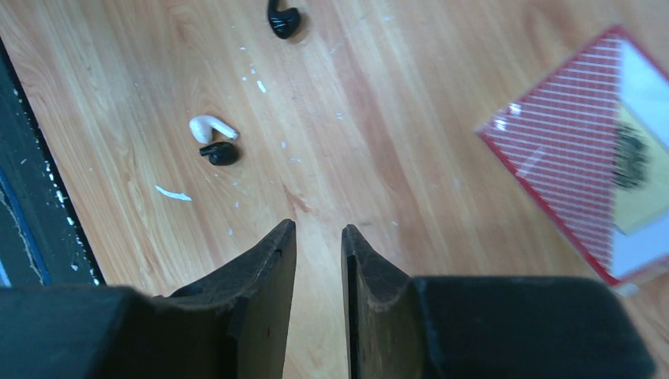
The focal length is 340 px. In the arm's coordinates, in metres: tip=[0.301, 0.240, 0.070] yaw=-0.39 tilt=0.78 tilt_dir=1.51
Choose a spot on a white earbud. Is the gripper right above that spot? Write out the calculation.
White earbud: pixel (203, 122)
Going straight down, the gripper lands at: (350, 205)
Error right in the picture ≈ -0.096 m
Error up in the picture ≈ 0.050 m
Picture right, in the arm's axes = (cos(yaw), sin(yaw)) = (cos(-0.39), sin(-0.39)) = (0.925, -0.380)
Picture up, in the arm's axes = (-sin(yaw), cos(yaw)) = (0.380, 0.925)
Move = error right × picture right + error up × picture up = -0.096 × (0.925, -0.380) + 0.050 × (0.380, 0.925) = (-0.070, 0.083) m
Goal = tip + move = (0.301, 0.240) + (-0.070, 0.083) = (0.231, 0.323) m
Length of the move = √((-0.070)² + 0.083²) = 0.109 m
Lined up (within 0.02 m)? 0.109 ≥ 0.02, so no
